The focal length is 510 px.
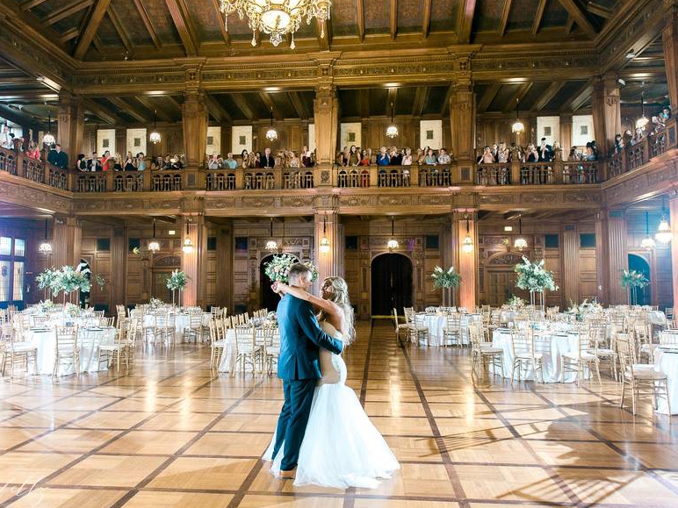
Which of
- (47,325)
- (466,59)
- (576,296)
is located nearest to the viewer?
(47,325)

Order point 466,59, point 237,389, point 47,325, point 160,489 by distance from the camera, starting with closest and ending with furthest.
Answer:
1. point 160,489
2. point 237,389
3. point 47,325
4. point 466,59

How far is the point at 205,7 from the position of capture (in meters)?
14.2

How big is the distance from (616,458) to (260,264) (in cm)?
1553

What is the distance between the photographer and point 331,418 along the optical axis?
3.77 m

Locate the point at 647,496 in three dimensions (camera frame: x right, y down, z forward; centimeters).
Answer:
(216, 169, 365)

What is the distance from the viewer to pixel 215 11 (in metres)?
14.2

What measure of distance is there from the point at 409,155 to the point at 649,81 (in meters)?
7.18

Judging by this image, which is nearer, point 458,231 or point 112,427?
point 112,427

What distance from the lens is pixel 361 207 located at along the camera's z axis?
569 inches

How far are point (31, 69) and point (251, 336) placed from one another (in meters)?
10.2

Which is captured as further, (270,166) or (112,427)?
(270,166)

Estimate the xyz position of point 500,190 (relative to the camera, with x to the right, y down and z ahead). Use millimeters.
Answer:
(4472, -1762, 14215)

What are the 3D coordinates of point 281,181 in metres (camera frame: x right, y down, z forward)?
(-1.67, -2.12, 14.66)

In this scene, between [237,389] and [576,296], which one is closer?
[237,389]

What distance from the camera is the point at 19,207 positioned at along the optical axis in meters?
13.2

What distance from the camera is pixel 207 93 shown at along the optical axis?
15.1m

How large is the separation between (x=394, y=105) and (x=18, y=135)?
43.6 ft

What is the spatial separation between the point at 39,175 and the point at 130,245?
556 centimetres

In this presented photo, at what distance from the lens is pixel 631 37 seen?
12147mm

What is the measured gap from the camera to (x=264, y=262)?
1877 cm

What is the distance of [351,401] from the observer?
154 inches

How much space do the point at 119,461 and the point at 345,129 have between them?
15.3m
